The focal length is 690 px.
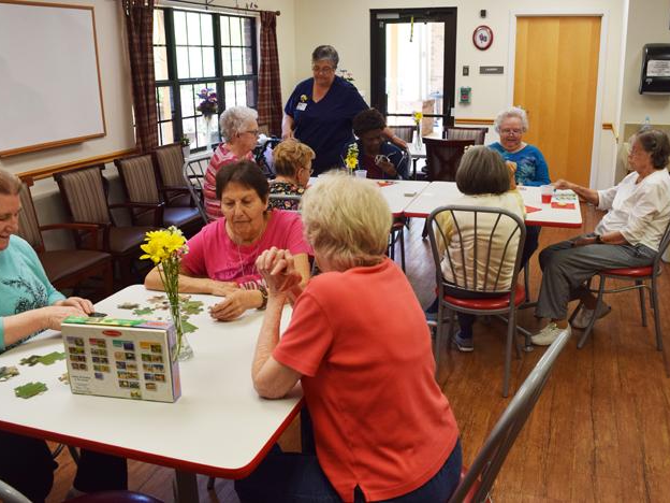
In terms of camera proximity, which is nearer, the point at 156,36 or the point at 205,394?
the point at 205,394

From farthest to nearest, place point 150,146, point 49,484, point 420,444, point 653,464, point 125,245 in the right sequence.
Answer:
point 150,146 → point 125,245 → point 653,464 → point 49,484 → point 420,444

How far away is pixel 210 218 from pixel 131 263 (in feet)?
3.25

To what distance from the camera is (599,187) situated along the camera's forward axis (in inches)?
301

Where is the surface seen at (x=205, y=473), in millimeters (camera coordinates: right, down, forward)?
(-263, 450, 1402)

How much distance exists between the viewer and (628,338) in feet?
12.7

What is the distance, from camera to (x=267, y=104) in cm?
733

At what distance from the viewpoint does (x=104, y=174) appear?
508 cm

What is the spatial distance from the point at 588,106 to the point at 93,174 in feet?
17.4

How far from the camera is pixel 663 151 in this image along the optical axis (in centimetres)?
352

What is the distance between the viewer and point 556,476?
2601 mm

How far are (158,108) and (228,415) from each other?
4712mm

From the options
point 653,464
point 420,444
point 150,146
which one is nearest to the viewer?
point 420,444

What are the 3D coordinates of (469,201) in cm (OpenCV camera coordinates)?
(63, -23, 322)

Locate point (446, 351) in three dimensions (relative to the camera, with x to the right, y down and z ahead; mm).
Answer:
(592, 535, 3692)

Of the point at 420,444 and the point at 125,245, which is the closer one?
the point at 420,444

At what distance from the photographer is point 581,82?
294 inches

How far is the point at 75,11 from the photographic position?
15.5 feet

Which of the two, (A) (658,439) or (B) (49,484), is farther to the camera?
(A) (658,439)

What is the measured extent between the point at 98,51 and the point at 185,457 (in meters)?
4.26

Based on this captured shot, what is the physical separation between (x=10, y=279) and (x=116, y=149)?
337 cm

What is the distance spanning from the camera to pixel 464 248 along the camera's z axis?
314 cm

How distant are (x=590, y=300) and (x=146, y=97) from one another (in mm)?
3569
